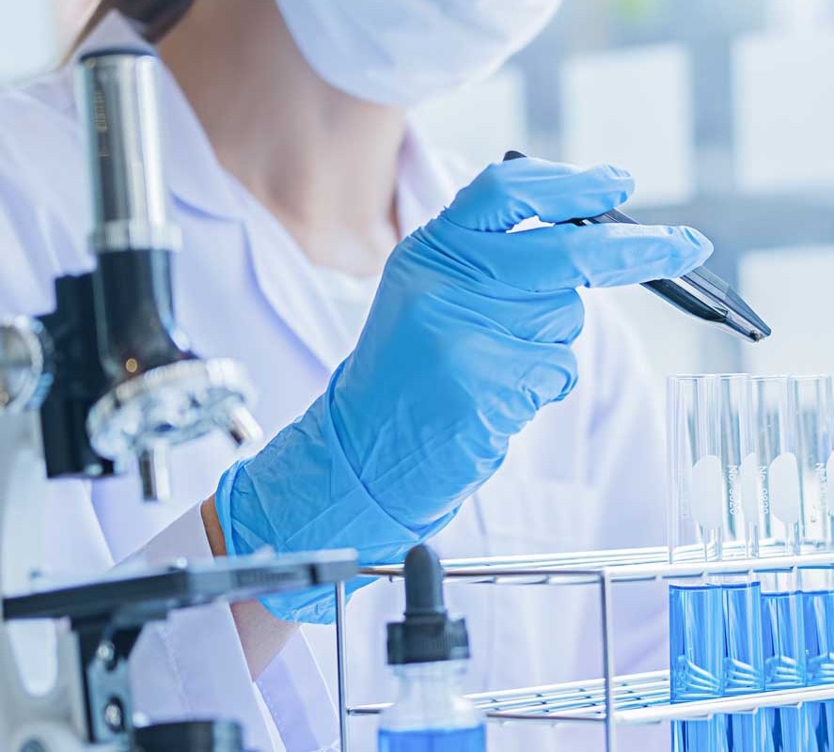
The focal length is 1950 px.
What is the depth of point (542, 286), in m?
0.697
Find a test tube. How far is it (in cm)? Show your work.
Position in the image: (710, 465)
Endpoints: (708, 375), (712, 559)
Apparent span = sqrt((712 - 708)^2 + (559 - 375)^2) = 184 px
Real span ≈ 6.5 cm
Distance = focal length * real span / apparent span = 1950 * 6.5 / 184 = 68.9 cm
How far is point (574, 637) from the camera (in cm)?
98.8
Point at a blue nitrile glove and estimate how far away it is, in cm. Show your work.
Position in the image: (445, 369)
Endpoints: (268, 606), (625, 174)
Apparent span = sqrt((625 - 268)^2 + (606 - 174)^2) = 560 px
Real span ≈ 20.2 cm
Distance = focal length * real span / apparent span = 1950 * 20.2 / 560 = 70.3 cm
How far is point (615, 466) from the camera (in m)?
1.009
